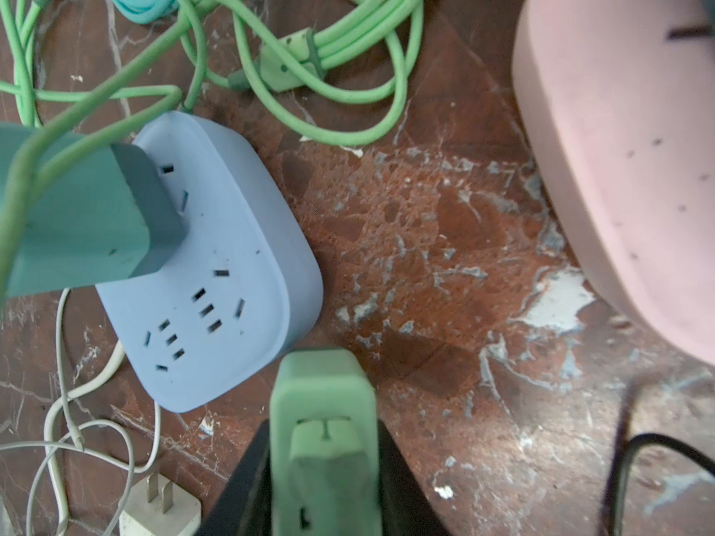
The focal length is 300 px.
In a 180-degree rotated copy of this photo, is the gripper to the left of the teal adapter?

yes

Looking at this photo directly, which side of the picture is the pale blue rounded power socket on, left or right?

left

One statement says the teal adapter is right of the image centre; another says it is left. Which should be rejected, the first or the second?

the first

